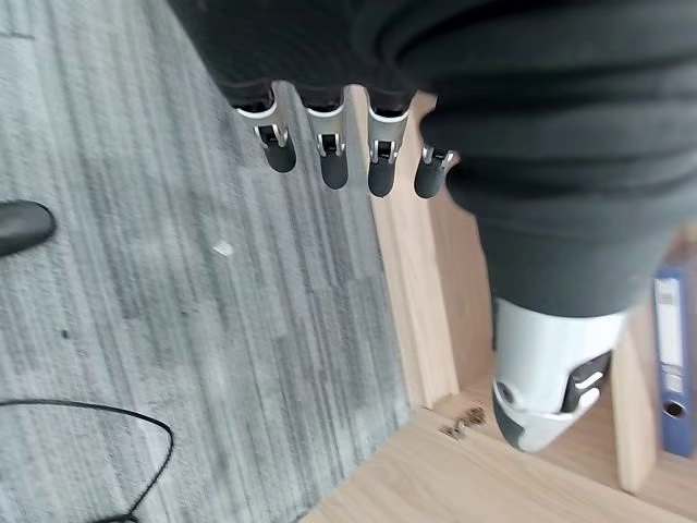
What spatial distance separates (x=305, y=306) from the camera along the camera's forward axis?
68.2 cm

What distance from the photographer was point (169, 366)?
1.788 feet

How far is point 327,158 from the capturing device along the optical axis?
16.9 cm

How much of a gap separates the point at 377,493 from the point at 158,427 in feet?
1.283

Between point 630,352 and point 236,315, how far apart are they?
0.597 metres

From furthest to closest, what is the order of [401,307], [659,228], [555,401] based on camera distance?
[401,307], [555,401], [659,228]

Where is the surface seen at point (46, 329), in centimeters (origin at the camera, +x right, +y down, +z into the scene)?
(-42.2, 6.7, 46.3)

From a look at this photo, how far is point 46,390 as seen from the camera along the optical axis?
0.463m

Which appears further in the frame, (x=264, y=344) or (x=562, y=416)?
(x=264, y=344)

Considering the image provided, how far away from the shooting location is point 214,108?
22.96 inches

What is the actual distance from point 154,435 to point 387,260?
53.5 cm

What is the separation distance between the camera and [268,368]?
638mm

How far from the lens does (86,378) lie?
19.20 inches

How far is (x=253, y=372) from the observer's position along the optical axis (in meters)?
0.622

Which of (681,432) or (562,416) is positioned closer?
(562,416)

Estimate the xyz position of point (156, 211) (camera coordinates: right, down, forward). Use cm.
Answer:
(-31.4, -10.8, 53.6)

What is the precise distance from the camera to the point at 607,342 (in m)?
0.069

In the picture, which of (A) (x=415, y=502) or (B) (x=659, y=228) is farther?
(A) (x=415, y=502)

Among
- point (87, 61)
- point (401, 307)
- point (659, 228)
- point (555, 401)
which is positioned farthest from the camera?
point (401, 307)

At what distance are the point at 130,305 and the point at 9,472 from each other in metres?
0.256

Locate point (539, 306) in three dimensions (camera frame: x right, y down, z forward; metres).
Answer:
(0.037, 0.005, 0.068)

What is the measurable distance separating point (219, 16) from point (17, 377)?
597mm

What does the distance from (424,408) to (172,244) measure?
62.8 cm
